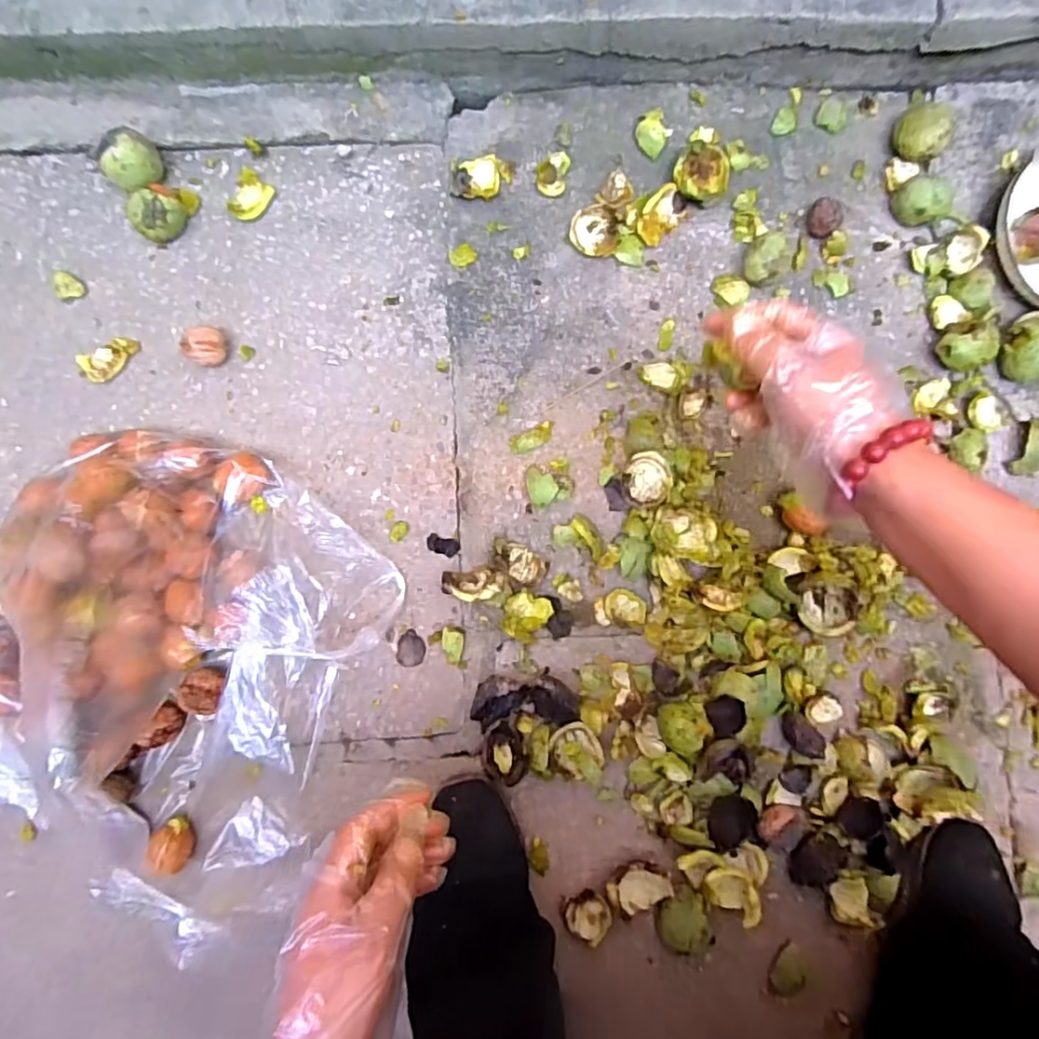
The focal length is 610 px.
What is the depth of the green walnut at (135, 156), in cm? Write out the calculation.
Endpoints: (97, 160), (164, 160)
Actual span ~ 5.9 cm
Apparent span = 164 - 97 = 67 px
Depth = focal length * actual span / apparent span = 610 * 5.9 / 67 = 53.7 cm
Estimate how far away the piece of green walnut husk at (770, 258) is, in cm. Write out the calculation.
Endpoints: (768, 231), (768, 284)
Actual span ~ 4.9 cm
Apparent span = 284 - 231 = 53 px
Depth = focal length * actual span / apparent span = 610 * 4.9 / 53 = 56.4 cm
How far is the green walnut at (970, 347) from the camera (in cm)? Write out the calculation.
Endpoints: (934, 347), (999, 347)
Actual span ~ 6.3 cm
Apparent span = 999 - 934 = 65 px
Depth = focal length * actual span / apparent span = 610 * 6.3 / 65 = 59.1 cm
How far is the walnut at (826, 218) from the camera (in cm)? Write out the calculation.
Endpoints: (823, 197), (823, 240)
Actual span ~ 4.1 cm
Apparent span = 240 - 197 = 43 px
Depth = focal length * actual span / apparent span = 610 * 4.1 / 43 = 58.2 cm
